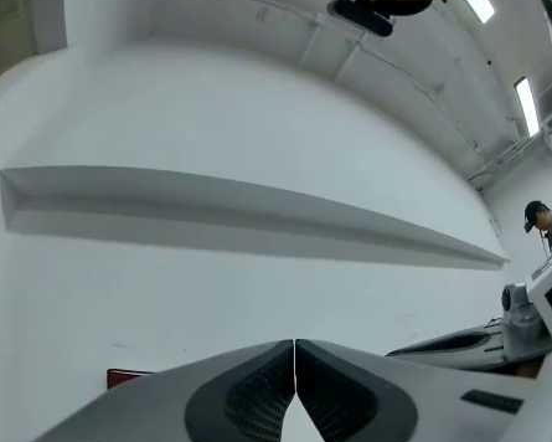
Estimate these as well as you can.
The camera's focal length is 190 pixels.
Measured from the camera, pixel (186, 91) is 0.74 metres away.
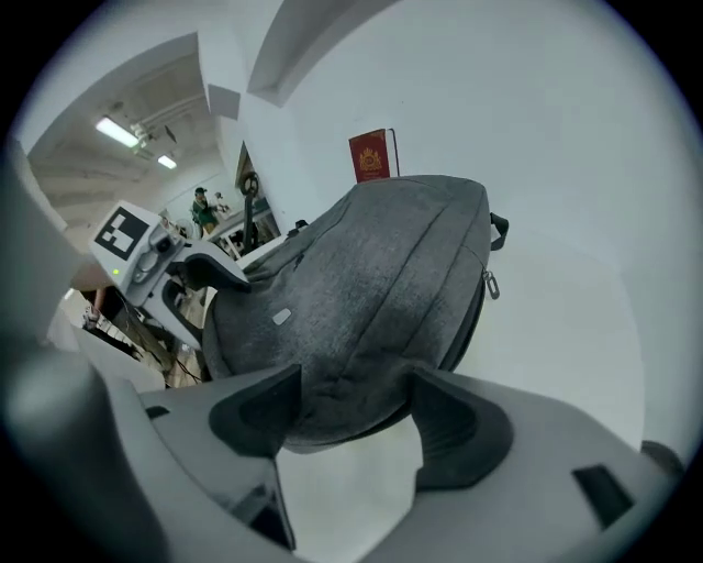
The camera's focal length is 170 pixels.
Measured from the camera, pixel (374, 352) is 0.10 metres away.
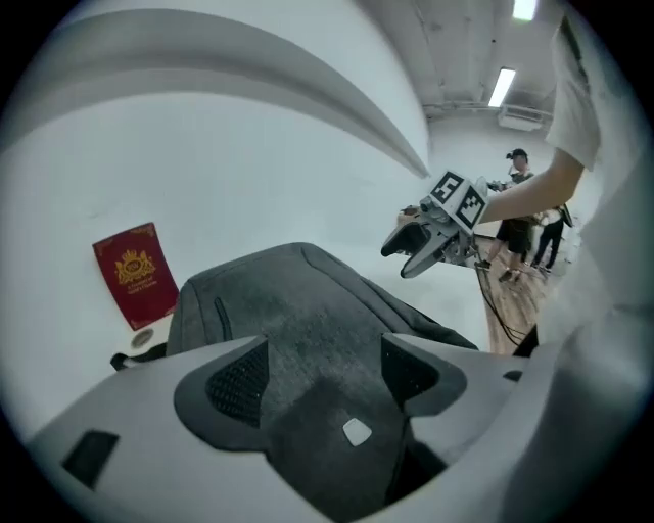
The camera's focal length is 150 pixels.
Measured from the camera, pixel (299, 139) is 0.51 metres away.
